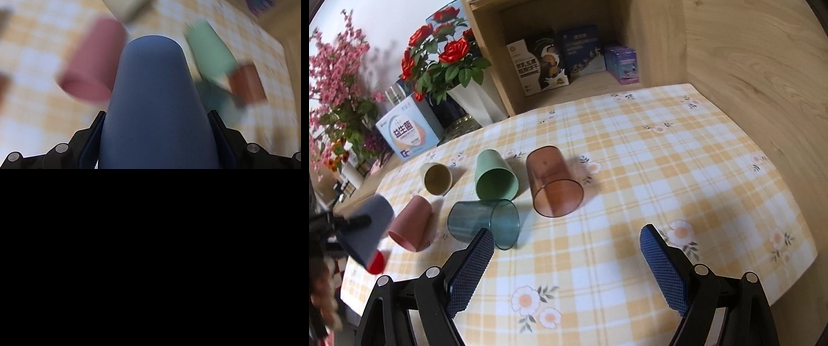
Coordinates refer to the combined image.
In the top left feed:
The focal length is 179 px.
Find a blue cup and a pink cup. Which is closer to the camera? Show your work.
Blue cup: at (158, 119), depth ≈ 7.8 cm
Pink cup: at (94, 62), depth ≈ 18.4 cm
Depths: 7.8 < 18.4
Answer: blue cup
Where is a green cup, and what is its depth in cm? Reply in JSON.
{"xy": [209, 50], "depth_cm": 30.5}
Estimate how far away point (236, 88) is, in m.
0.34
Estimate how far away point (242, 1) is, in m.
0.69
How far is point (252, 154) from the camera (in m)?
0.07
